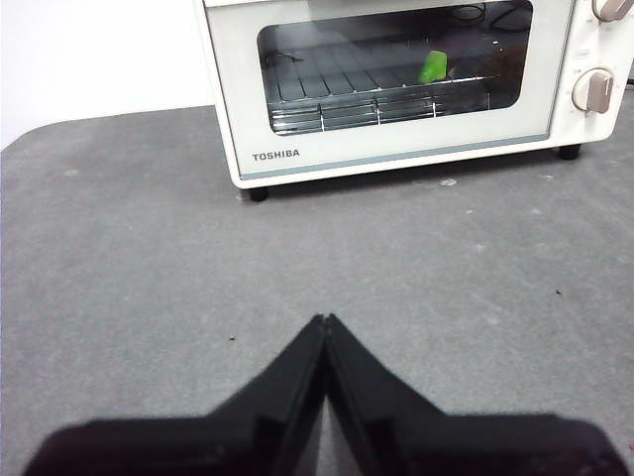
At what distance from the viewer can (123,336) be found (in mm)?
302

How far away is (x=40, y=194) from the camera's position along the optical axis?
49.3 cm

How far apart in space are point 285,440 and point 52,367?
27.2cm

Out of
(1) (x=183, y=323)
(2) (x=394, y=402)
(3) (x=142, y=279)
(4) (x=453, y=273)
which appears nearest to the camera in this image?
(2) (x=394, y=402)

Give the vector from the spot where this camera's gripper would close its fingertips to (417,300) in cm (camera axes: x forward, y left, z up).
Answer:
(18.3, -6.2, -1.3)

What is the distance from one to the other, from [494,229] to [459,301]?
95mm

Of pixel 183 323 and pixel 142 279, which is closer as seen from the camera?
pixel 183 323

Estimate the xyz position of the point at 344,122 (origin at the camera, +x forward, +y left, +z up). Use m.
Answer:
(0.393, -0.017, 0.102)

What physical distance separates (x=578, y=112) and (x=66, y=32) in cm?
67.7

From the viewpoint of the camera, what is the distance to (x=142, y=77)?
700mm

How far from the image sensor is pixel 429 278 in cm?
32.5

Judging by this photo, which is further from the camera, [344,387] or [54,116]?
[54,116]

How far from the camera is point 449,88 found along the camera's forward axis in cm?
39.2

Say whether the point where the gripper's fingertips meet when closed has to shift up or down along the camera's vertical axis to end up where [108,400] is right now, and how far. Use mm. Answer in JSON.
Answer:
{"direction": "down", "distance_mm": 63}

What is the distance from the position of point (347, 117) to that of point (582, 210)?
0.703 ft

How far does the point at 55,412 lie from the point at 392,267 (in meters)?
0.234

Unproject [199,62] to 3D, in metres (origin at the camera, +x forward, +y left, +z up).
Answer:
(0.697, 0.193, 0.271)

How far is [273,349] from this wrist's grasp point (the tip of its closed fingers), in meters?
0.167

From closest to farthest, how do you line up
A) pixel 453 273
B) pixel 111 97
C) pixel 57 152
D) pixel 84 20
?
pixel 453 273 → pixel 57 152 → pixel 84 20 → pixel 111 97

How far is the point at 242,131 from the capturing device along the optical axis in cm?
38.1

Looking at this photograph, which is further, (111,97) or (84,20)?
(111,97)

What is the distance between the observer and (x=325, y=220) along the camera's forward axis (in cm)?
40.2

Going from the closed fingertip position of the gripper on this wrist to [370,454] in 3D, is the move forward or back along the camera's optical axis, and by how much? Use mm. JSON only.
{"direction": "back", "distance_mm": 55}

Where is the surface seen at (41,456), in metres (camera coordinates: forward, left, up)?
(0.053, 0.033, -0.026)

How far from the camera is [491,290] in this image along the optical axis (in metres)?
0.310

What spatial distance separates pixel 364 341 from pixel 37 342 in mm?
219

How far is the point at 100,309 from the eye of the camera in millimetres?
326
